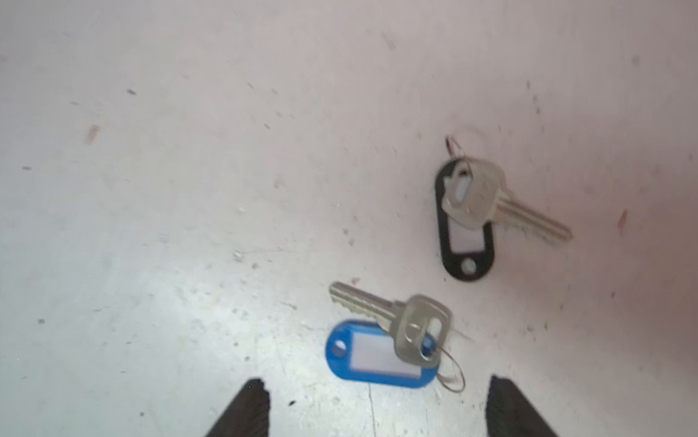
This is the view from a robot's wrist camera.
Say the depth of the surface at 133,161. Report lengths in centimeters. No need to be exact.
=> 21
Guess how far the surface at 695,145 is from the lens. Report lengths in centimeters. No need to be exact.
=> 16
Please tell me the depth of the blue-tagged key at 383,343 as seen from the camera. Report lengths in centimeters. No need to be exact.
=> 19
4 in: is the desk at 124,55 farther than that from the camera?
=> yes
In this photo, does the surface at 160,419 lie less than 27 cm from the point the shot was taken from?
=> yes
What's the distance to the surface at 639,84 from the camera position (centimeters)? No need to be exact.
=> 16
